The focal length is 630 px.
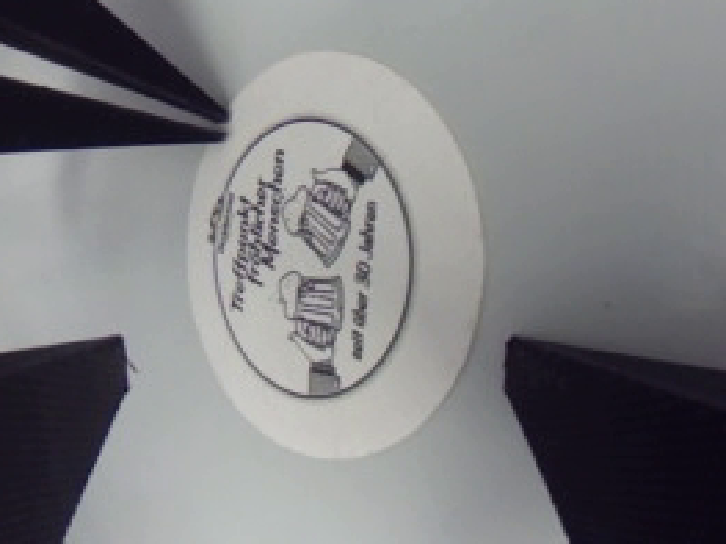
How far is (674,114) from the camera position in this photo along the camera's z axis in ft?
0.309

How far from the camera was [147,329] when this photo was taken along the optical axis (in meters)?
0.208

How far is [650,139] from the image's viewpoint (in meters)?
0.098

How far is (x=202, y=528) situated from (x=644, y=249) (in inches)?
6.56

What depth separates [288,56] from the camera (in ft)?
0.501

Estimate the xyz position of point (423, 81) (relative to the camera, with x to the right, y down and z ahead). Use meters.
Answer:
(0.013, -0.040, 0.127)

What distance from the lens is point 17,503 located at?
73 mm

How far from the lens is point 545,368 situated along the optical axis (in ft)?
0.327

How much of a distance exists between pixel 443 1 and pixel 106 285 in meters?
0.168

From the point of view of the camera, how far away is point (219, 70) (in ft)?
0.565

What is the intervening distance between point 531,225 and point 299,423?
82 millimetres

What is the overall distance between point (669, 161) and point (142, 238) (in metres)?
0.169

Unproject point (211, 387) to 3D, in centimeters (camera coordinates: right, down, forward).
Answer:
(-4.5, 3.6, 18.5)

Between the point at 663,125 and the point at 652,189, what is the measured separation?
11mm

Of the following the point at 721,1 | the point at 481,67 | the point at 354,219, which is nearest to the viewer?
the point at 721,1

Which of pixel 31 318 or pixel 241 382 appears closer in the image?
pixel 241 382

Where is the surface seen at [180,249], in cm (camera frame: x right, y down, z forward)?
(-5.6, -0.6, 19.0)

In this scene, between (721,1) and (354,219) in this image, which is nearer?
(721,1)

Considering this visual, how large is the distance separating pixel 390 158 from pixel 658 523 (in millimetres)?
92

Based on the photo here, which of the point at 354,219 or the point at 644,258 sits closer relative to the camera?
the point at 644,258

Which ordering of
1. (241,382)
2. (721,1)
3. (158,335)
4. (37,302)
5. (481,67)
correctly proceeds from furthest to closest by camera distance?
(37,302) → (158,335) → (241,382) → (481,67) → (721,1)

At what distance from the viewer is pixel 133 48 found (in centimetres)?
14.4

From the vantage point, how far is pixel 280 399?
0.540ft
